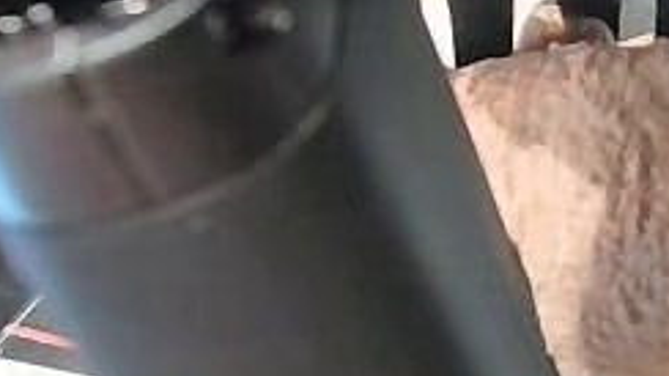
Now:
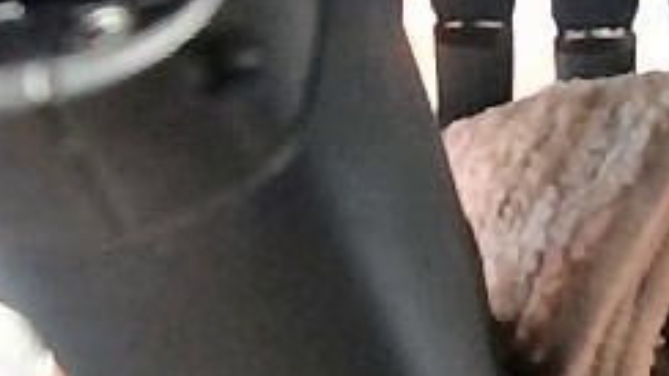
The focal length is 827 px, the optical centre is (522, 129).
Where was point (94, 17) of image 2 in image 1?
moved
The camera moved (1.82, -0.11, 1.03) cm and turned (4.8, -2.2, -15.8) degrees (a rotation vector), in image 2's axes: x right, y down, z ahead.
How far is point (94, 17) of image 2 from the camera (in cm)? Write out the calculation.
Match in image 1: it moved, so can't triangulate
Depth by eye ~ 5.9 cm
